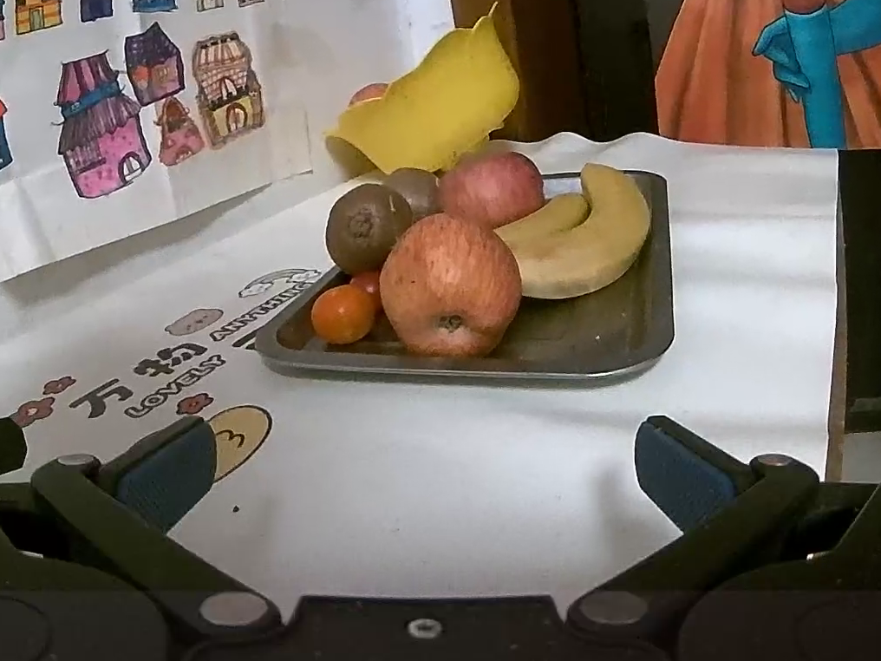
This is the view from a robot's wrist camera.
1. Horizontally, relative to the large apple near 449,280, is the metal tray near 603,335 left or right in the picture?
Right.
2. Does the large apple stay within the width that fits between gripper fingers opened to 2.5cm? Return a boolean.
False
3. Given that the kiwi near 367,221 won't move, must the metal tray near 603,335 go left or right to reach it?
Left.
